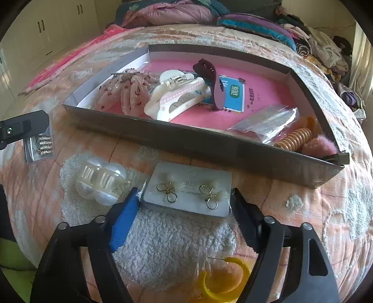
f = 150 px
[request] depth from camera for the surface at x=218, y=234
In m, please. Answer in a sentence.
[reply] The surface at x=218, y=234 appears at a camera distance of 0.092 m.
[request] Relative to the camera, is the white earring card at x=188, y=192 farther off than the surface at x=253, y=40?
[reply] no
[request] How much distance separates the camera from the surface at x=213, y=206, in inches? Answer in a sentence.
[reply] The camera sees the surface at x=213, y=206 at a depth of 3.7 in.
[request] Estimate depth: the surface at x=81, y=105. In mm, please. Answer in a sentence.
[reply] The distance from the camera to the surface at x=81, y=105 is 150 mm.
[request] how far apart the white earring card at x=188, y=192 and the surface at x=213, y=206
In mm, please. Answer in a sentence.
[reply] The direct distance between the white earring card at x=188, y=192 and the surface at x=213, y=206 works out to 20 mm.
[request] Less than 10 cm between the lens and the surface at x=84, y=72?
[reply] no
